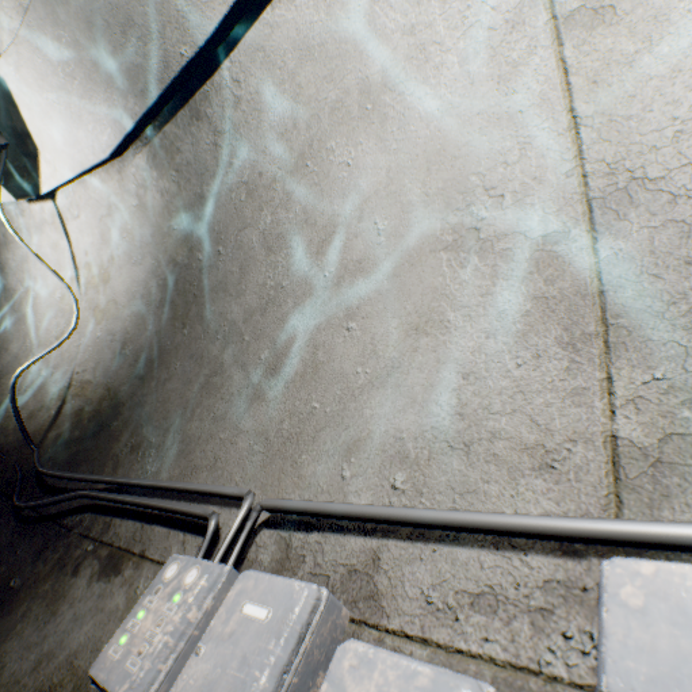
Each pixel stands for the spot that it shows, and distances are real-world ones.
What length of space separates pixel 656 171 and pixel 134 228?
2.97 meters

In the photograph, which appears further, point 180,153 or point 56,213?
point 56,213

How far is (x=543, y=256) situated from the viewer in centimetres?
119

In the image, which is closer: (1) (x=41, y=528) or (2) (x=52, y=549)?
(2) (x=52, y=549)

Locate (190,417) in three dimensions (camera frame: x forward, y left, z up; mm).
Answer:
(2156, 805, -373)

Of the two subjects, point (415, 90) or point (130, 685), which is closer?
point (130, 685)

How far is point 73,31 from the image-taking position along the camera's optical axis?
2.45 m

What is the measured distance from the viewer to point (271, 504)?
4.26 feet

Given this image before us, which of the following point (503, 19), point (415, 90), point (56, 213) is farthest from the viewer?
point (56, 213)

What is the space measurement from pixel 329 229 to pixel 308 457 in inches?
37.8

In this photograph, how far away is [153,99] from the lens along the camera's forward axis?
241 centimetres

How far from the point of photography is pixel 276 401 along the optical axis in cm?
175

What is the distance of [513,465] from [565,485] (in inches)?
4.5

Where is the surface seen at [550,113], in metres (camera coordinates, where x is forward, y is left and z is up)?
(1.30, -0.56, 0.64)

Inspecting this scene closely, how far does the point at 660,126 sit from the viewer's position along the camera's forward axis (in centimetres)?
110

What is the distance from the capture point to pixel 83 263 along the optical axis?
3.47 meters

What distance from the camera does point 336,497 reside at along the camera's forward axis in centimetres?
125

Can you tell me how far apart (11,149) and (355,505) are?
3950mm

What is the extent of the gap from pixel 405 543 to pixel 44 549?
223cm

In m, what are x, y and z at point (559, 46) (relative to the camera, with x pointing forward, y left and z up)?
(1.31, -0.59, 0.82)

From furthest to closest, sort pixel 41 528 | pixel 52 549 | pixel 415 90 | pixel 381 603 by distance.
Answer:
pixel 41 528
pixel 52 549
pixel 415 90
pixel 381 603

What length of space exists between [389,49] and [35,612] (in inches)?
107

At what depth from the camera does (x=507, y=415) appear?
3.45 ft
